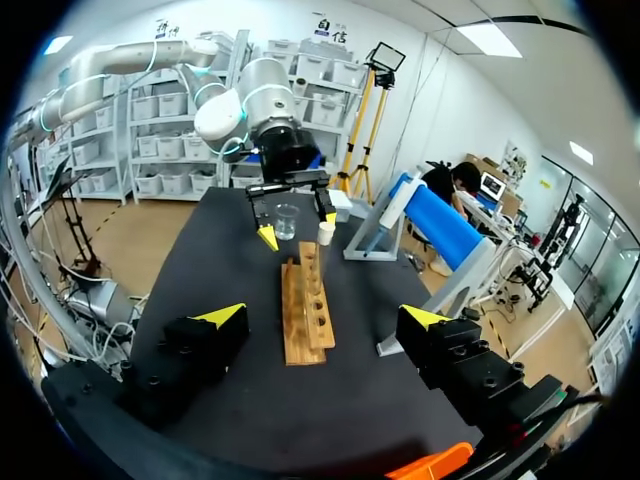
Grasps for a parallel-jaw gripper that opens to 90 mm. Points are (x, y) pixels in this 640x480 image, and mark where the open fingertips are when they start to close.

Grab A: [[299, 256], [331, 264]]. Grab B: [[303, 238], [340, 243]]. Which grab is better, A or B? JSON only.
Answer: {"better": "B", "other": "misses"}

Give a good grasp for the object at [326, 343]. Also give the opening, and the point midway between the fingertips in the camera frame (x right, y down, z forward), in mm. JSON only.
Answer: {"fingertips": [[308, 236], [337, 243]], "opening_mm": 42, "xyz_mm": [-1, 10, 299]}

